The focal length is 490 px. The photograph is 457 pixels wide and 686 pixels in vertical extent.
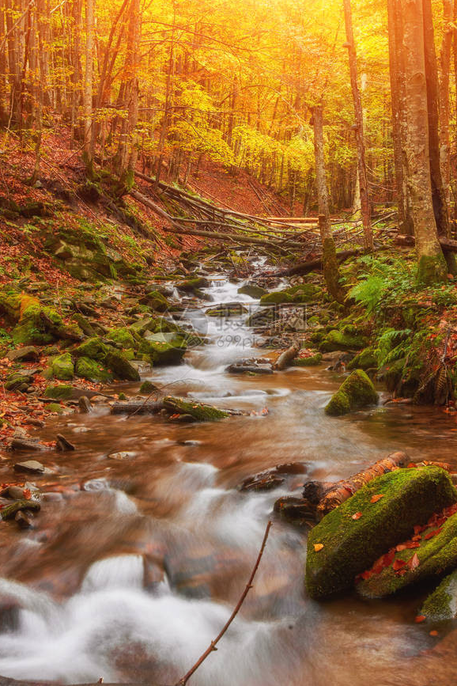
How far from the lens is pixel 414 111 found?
8.12 meters

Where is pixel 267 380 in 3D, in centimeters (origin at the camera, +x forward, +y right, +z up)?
(1011, 81, -78)

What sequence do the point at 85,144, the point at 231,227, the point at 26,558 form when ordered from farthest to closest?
the point at 231,227 > the point at 85,144 > the point at 26,558

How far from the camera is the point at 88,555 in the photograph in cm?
439

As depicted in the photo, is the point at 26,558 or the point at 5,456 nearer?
the point at 26,558

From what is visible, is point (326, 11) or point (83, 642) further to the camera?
point (326, 11)

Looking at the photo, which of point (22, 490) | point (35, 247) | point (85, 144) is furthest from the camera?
point (85, 144)

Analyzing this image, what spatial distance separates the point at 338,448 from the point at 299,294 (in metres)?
9.30

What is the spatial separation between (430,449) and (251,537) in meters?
2.35

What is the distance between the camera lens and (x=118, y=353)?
969 cm

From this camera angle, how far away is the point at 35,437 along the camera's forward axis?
21.6ft

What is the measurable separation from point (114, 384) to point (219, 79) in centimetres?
1675

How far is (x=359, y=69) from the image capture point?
718 inches

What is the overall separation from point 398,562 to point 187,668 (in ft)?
5.19

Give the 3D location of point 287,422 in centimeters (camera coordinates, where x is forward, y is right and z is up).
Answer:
(764, 92, -124)

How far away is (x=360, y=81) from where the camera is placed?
2426 cm

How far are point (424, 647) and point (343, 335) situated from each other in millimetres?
8558

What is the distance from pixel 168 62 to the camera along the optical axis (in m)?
20.9

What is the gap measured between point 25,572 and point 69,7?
87.1ft

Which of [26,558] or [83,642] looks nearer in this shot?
[83,642]

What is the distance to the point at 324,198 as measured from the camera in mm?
13403

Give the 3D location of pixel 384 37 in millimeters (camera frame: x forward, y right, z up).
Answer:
(19343, 6327, 12367)

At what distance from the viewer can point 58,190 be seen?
1484 centimetres
